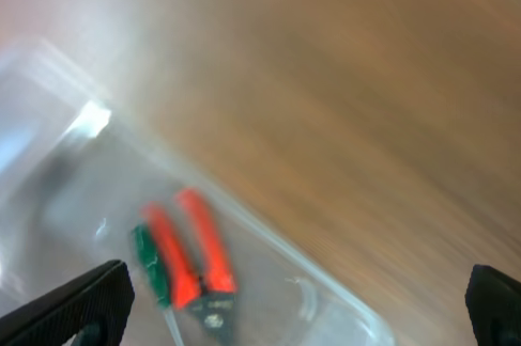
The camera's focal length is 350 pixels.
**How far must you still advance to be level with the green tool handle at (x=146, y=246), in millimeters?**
164 millimetres

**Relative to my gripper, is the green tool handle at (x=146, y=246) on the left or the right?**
Left

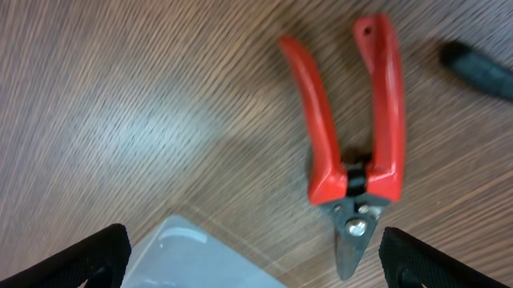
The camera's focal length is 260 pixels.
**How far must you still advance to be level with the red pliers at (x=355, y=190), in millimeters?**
51 millimetres

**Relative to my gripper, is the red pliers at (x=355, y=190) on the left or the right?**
Right

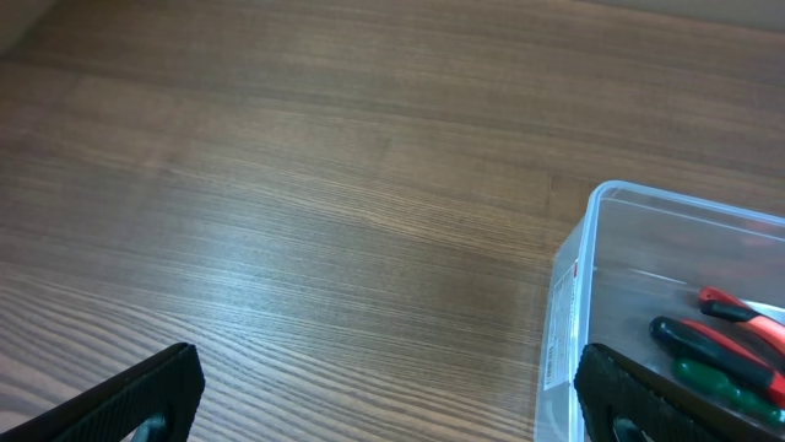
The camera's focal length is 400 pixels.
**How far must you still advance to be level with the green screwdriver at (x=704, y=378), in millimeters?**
140 millimetres

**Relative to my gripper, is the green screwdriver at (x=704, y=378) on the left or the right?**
Right

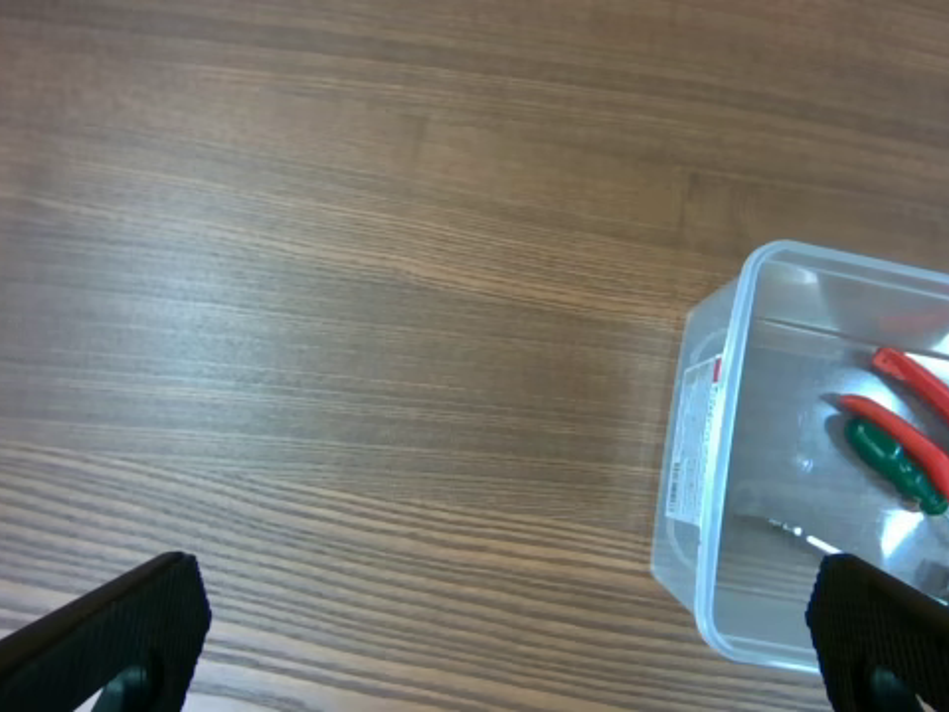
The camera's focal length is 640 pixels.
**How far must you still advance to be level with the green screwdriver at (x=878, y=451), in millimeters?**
240 millimetres

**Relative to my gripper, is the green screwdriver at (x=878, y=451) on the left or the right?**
Right

